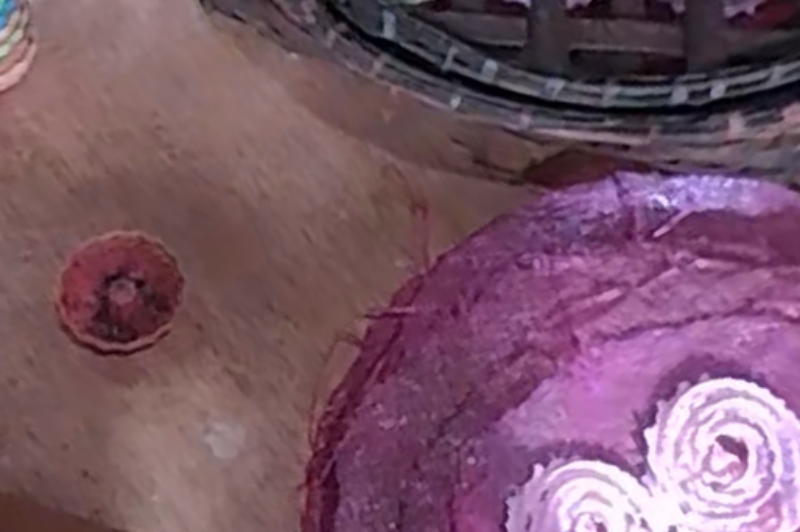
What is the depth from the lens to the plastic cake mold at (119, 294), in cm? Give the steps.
Opposite edges: (56, 294), (183, 294)
Physical span parallel to the image plane ≈ 6.4 cm
Apparent span = 183 - 56 = 127 px
Focal length ≈ 1080 px
Distance = focal length * physical span / apparent span = 1080 * 6.4 / 127 = 54.4 cm
